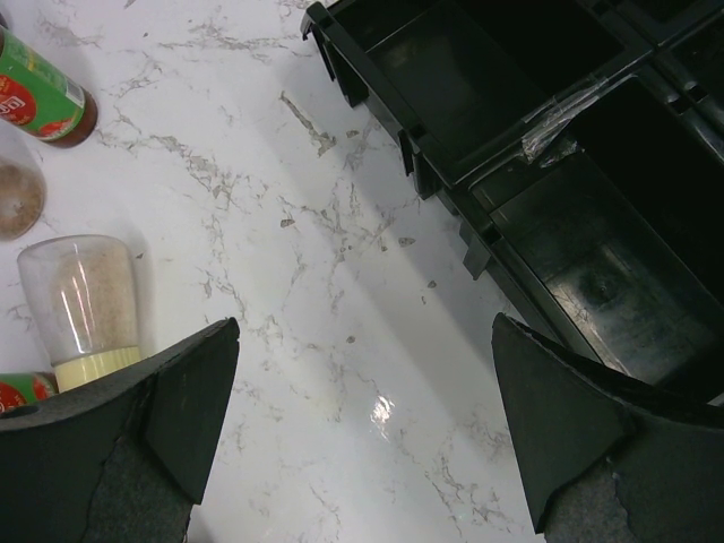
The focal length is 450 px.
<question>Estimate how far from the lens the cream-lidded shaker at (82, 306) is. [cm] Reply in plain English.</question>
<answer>The cream-lidded shaker at (82, 306) sits 27.5 cm from the camera.</answer>
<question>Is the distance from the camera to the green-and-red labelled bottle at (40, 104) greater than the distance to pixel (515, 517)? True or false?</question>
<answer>True</answer>
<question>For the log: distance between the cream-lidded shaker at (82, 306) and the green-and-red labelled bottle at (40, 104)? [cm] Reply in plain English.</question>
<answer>The 3D distance between the cream-lidded shaker at (82, 306) and the green-and-red labelled bottle at (40, 104) comes to 15.1 cm.</answer>
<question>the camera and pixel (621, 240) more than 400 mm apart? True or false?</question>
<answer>False</answer>
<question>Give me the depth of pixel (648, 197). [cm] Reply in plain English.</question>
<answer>Pixel (648, 197) is at a depth of 26.2 cm.</answer>
